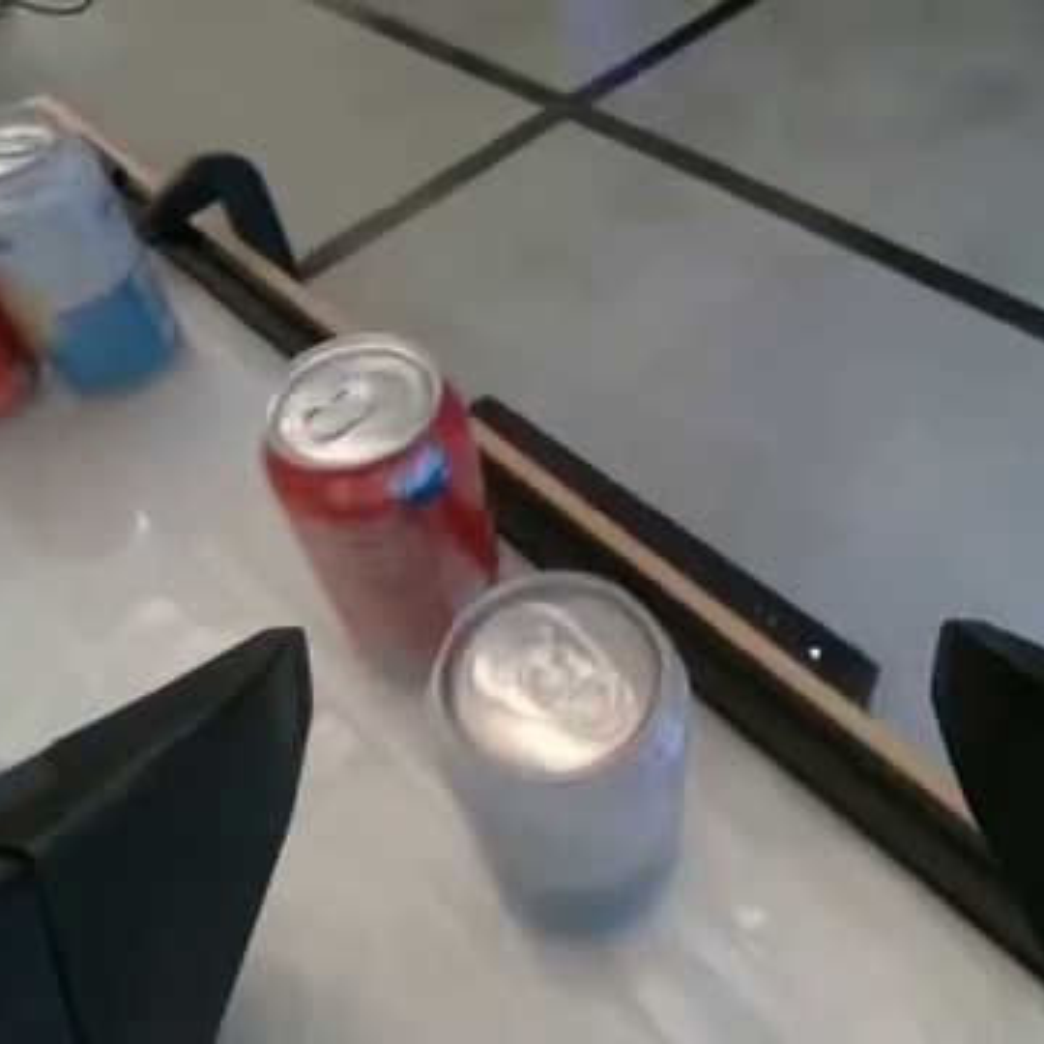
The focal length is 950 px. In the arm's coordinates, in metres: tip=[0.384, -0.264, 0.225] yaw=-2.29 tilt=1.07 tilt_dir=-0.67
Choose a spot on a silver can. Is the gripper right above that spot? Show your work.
Silver can: at (561, 740)
Spot straight below the gripper: below the picture
Gap right in the picture ~ -0.018 m
Gap up in the picture ~ 0.055 m
Picture right, in the arm's axes = (cos(yaw), sin(yaw)) = (cos(-2.29), sin(-2.29)) = (-0.659, -0.752)
Picture up, in the arm's axes = (-sin(yaw), cos(yaw)) = (0.752, -0.659)
Move = gap right * picture right + gap up * picture up = -0.018 * (-0.659, -0.752) + 0.055 * (0.752, -0.659) = (0.053, -0.023) m
Goal = tip + move = (0.384, -0.264) + (0.053, -0.023) = (0.437, -0.287) m
Length of the move = sqrt(0.053**2 + (-0.023)**2) = 0.058 m
Lined up (within 0.02 m)? 0.058 >= 0.02, so no
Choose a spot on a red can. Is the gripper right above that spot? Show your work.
Red can: at (378, 526)
Spot straight below the gripper: below the picture
Gap right in the picture ~ -0.073 m
Gap up in the picture ~ 0.132 m
Picture right, in the arm's axes = (cos(yaw), sin(yaw)) = (cos(-2.29), sin(-2.29)) = (-0.659, -0.752)
Picture up, in the arm's axes = (-sin(yaw), cos(yaw)) = (0.752, -0.659)
Move = gap right * picture right + gap up * picture up = -0.073 * (-0.659, -0.752) + 0.132 * (0.752, -0.659) = (0.147, -0.032) m
Goal = tip + move = (0.384, -0.264) + (0.147, -0.032) = (0.531, -0.296) m
Length of the move = sqrt(0.147**2 + (-0.032)**2) = 0.150 m
Lined up (within 0.02 m)? 0.150 >= 0.02, so no
